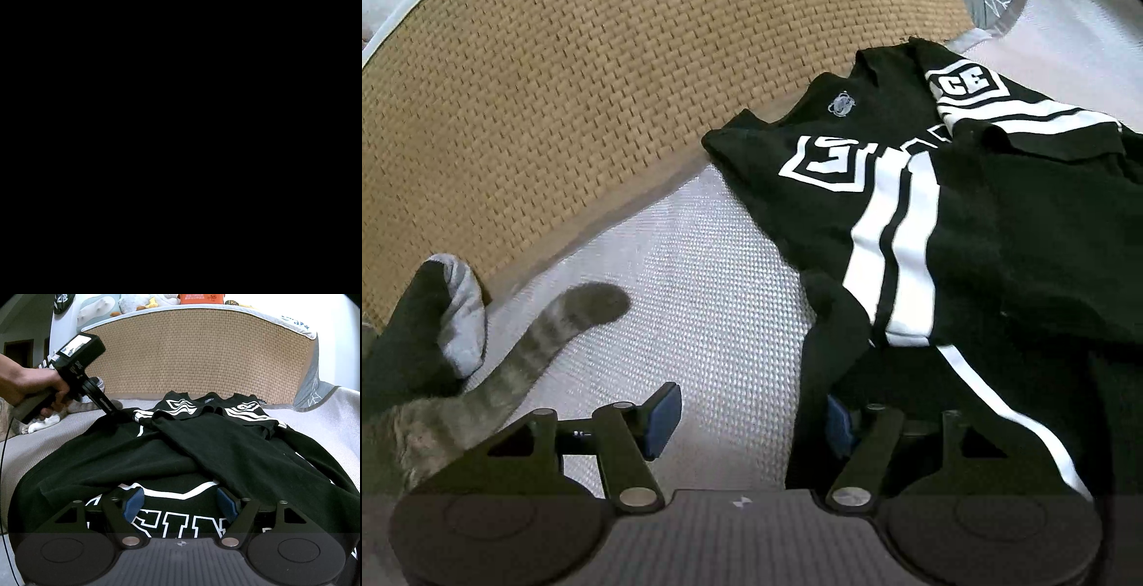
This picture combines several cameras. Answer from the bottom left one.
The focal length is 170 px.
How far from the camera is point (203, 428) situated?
0.28 meters

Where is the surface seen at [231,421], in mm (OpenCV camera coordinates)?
(95, -58, 296)

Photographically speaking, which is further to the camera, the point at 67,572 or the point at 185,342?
the point at 185,342

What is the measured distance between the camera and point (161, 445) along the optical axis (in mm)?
243

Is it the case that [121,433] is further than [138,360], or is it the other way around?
[138,360]

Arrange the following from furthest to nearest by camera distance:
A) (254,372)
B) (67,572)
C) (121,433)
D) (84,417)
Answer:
(254,372) → (84,417) → (121,433) → (67,572)

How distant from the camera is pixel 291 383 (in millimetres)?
479

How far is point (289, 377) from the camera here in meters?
0.48

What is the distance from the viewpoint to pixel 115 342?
1.894ft

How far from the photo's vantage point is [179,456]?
21.2 centimetres

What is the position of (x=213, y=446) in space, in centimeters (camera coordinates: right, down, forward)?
(4.8, -0.9, 23.3)

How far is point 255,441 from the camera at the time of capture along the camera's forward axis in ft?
0.77

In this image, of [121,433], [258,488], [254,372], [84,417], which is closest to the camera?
[258,488]

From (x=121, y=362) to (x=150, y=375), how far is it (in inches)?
6.17

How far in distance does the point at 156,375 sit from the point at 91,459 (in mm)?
489

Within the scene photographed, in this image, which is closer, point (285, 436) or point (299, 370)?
point (285, 436)

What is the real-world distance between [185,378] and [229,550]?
597 mm

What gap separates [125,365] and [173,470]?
60.5 cm

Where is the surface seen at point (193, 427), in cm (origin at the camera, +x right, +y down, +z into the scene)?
(2.3, -4.3, 28.1)

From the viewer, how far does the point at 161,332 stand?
0.53 metres

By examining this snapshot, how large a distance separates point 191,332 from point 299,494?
2.033 feet

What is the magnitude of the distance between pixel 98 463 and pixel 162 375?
486 mm

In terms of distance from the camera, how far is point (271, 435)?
0.883 feet
